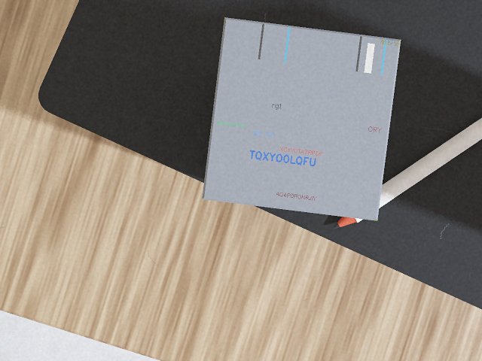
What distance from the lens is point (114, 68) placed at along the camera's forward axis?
0.507 meters

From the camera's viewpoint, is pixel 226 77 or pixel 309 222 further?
pixel 309 222

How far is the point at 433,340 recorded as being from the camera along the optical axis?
0.514 m

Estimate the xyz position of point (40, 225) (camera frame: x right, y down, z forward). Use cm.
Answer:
(-13.0, 2.9, 51.0)

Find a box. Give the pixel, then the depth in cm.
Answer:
(300, 119), 31.0 cm

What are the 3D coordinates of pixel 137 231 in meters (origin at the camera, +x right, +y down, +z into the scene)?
(-0.067, 0.033, 0.511)

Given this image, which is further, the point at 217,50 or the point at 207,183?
the point at 217,50

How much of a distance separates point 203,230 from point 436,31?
198 millimetres

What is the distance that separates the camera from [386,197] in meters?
0.500

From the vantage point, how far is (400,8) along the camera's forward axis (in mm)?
507

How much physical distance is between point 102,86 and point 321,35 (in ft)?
0.763

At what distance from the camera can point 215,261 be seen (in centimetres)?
51.2

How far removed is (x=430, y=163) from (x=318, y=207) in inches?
8.25

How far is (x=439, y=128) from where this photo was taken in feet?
1.672

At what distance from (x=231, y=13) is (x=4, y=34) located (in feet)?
0.480

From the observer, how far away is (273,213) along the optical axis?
51.1 centimetres

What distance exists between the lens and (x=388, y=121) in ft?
1.017

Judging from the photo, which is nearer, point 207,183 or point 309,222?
point 207,183
